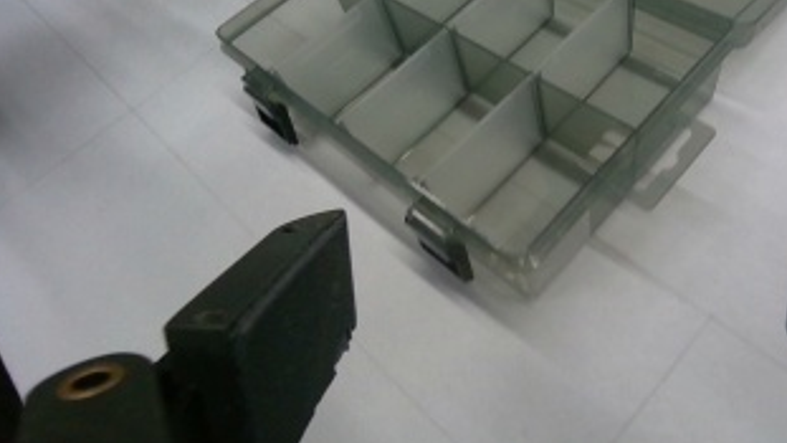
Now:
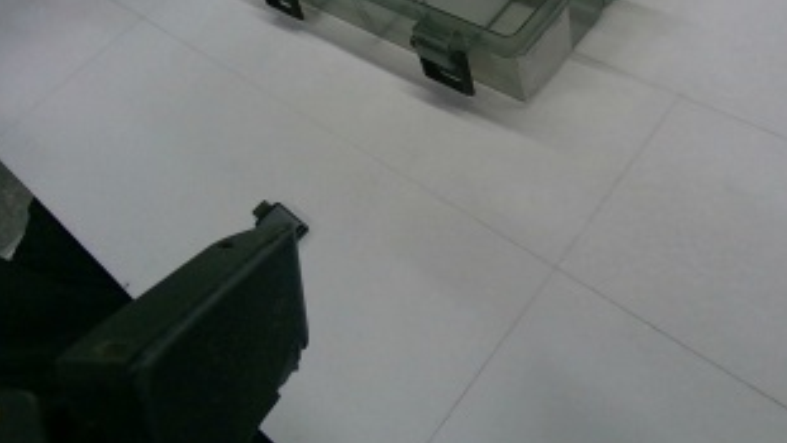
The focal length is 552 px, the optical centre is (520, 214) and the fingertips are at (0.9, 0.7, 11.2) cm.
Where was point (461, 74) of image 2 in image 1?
[459, 267]
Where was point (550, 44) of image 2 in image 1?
[565, 247]
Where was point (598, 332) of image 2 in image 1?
out of view
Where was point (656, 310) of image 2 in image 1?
out of view
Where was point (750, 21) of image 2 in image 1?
out of view
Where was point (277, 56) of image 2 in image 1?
[264, 184]
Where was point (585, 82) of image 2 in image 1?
[602, 279]
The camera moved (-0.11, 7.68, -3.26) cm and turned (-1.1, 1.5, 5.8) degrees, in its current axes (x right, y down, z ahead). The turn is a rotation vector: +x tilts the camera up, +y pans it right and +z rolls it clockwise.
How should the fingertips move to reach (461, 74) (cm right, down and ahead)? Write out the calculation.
Same point in image 1: (459, 267)
Lens distortion: small
With the camera's turn undone = (459, 267) rotated by (1.1, -1.5, -5.8) degrees = (450, 263)
Shift in y = 263 - 74 = 189 px
Pixels from centre = 263 - 214 = 49 px
Depth = (focal length × move down - pixels from centre × move ahead) / shift = (552 × 7.68 - 49 × (-3.26)) / 189 = (4239.36 - (-159.74)) / 189 = 4399.1 / 189 = 23.3 cm
Right of the camera = (x - centre x) × depth / focal length = (461 - 520) × 23.3 / 552 = -2.5 cm
Down from the camera = (y - centre y) × depth / focal length = (74 - 214) × 23.3 / 552 = -5.9 cm
From the fingertips = (right, down, depth) - fingertips = (-2.5, -5.9, 23.3) - (0.9, 0.7, 11.2) = (-3.4, -6.6, 12.1) cm
Is that point where the fingertips would close? no
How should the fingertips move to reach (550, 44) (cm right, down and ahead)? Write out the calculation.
Same point in image 1: (565, 247)
Lens distortion: small
With the camera's turn undone = (565, 247) rotated by (1.1, -1.5, -5.8) degrees = (553, 232)
Shift in y = 232 - 44 = 188 px
Pixels from centre = 232 - 214 = 18 px
Depth = (focal length × move down - pixels from centre × move ahead) / shift = (552 × 7.68 - 18 × (-3.26)) / 188 = (4239.36 - (-58.68)) / 188 = 4298.04 / 188 = 22.9 cm
Right of the camera = (x - centre x) × depth / focal length = (550 - 520) × 22.9 / 552 = 1.2 cm
Down from the camera = (y - centre y) × depth / focal length = (44 - 214) × 22.9 / 552 = -7.1 cm
From the fingertips = (right, down, depth) - fingertips = (1.2, -7.1, 22.9) - (0.9, 0.7, 11.2) = (0.3, -7.8, 11.7) cm
Is that point where the fingertips would close? no
